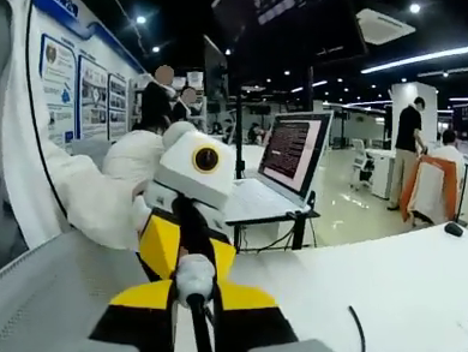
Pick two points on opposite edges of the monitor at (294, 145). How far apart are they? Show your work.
Real size ≈ 21.5 cm
Edges: (280, 186), (306, 114)
Size in the image = √((306 - 280)² + (186 - 114)²) = 77 px
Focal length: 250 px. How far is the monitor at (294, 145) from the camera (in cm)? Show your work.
Depth = focal length · real size / size in the image = 250 · 21.5 / 77 = 69.8 cm
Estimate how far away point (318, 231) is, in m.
2.392
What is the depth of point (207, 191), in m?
0.251
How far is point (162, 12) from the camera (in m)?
3.004
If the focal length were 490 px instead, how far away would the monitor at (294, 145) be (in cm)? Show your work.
Depth = focal length · real size / size in the image = 490 · 21.5 / 77 = 136.8 cm
